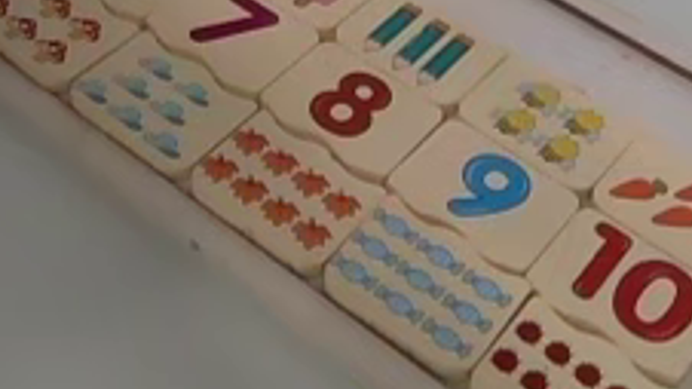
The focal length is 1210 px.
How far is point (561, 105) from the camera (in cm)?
27.7
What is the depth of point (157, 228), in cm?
25.0
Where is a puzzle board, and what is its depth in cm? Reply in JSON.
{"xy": [500, 203], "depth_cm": 25.7}
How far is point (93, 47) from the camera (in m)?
0.283
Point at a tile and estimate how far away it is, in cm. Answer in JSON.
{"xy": [405, 274], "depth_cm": 24.3}
